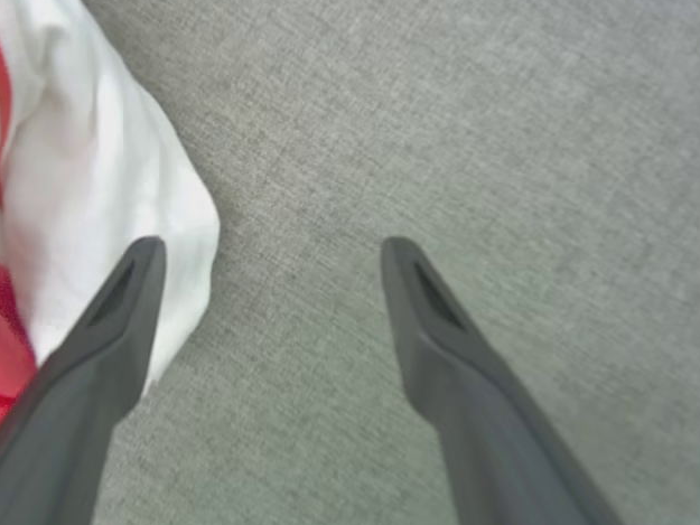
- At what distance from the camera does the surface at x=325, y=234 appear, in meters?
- The surface at x=325, y=234 sits about 0.147 m away.
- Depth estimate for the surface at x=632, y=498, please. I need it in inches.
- Approximately 6.5 in.
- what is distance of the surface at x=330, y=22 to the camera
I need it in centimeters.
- Close to 14.3 cm.
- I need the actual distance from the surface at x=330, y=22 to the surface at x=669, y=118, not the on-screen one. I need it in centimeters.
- roughly 9.5 cm
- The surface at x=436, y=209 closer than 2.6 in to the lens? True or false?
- False
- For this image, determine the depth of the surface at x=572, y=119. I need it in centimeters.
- I'd estimate 15.4 cm.
